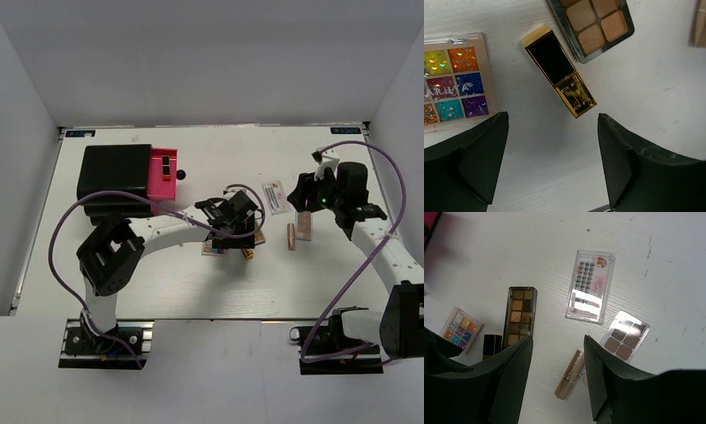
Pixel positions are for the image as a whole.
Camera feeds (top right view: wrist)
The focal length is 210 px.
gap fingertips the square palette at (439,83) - 86 millimetres
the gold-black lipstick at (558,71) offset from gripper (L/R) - right by 5 millimetres
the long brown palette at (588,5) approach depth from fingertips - 68 millimetres
